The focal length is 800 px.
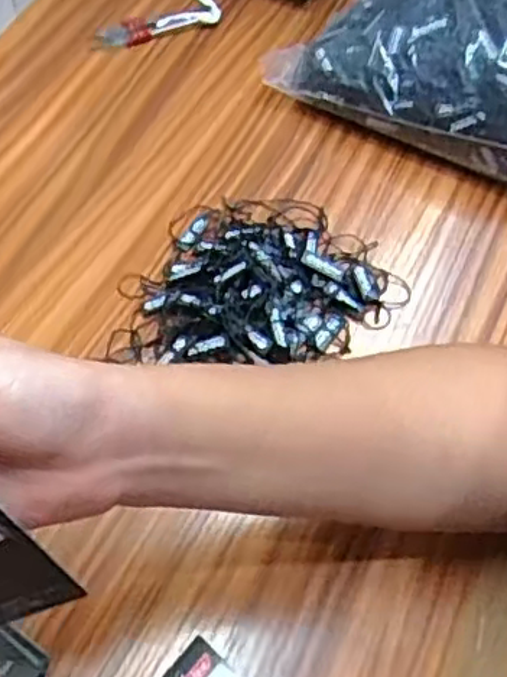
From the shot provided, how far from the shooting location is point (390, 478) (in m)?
0.347

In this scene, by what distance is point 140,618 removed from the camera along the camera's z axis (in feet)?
1.366

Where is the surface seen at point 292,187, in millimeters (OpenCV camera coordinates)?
(26, -104, 550)

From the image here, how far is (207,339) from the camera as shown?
1.566 feet

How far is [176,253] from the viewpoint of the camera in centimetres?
51.7

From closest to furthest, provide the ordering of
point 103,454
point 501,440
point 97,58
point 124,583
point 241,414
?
point 103,454 → point 241,414 → point 501,440 → point 124,583 → point 97,58

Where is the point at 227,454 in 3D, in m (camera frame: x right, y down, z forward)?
(-0.011, 0.042, 0.309)

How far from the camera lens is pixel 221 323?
472mm

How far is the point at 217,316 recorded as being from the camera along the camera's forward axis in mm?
473

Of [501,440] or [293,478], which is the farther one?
[501,440]

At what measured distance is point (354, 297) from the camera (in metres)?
0.502

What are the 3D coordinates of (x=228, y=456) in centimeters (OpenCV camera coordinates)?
(-1.0, 4.3, 30.9)

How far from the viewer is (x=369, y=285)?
50.7cm

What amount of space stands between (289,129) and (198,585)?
0.313 meters

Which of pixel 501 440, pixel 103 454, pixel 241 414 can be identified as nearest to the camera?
pixel 103 454

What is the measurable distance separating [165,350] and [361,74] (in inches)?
9.19

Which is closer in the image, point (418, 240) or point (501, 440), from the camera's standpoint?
point (501, 440)

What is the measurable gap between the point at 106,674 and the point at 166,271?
0.751ft

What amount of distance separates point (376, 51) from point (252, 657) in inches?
14.81

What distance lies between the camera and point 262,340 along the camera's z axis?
1.548ft

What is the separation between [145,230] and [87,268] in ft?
0.159

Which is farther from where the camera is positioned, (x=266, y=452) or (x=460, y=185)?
(x=460, y=185)

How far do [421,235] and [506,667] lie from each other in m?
0.246
